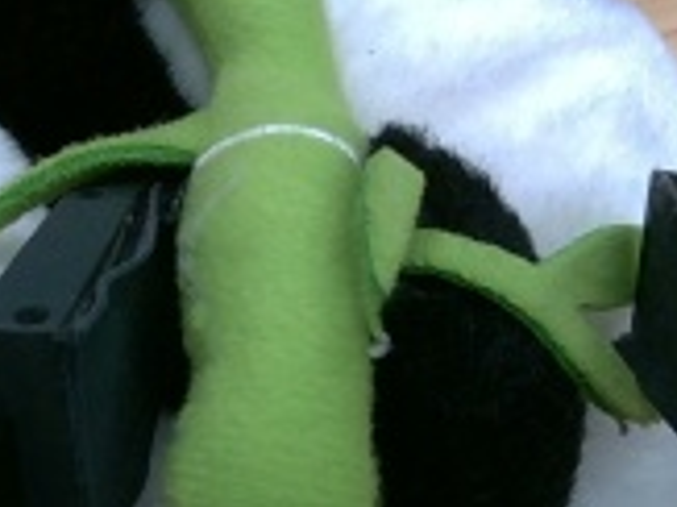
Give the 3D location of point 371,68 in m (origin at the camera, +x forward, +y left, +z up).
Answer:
(0.110, -0.004, 0.023)

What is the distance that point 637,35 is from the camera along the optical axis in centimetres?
12.6

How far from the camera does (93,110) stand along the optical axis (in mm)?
125

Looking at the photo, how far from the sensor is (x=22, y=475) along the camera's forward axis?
6.8 centimetres

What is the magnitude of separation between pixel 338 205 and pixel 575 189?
0.039m

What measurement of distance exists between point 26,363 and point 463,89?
0.215 feet

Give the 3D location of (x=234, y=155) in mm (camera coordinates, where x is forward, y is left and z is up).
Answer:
(86, 10, 9)

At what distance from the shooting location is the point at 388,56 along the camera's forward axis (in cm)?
11.1

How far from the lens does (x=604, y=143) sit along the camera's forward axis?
0.113 m

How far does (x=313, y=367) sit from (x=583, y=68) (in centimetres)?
6.4

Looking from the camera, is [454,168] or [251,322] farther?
[454,168]

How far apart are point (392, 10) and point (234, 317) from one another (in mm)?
55

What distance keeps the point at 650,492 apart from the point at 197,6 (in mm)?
81

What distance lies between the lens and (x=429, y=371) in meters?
0.098

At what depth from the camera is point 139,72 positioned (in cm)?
12.0

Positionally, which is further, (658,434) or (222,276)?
(658,434)

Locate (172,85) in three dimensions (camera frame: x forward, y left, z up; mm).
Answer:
(119, 22, 22)

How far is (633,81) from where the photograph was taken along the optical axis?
0.391 ft

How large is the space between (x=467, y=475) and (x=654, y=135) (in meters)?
0.051

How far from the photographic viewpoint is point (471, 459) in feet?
0.328

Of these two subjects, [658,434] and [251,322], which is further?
[658,434]
